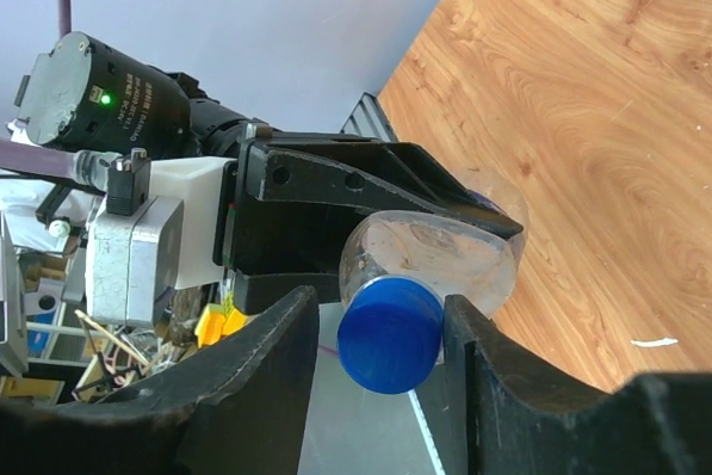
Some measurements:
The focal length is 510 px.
From the lens, the blue cap is about 138 millimetres away.
In the left-right direction, the blue cap is displaced from the claw by 4 millimetres to the right.
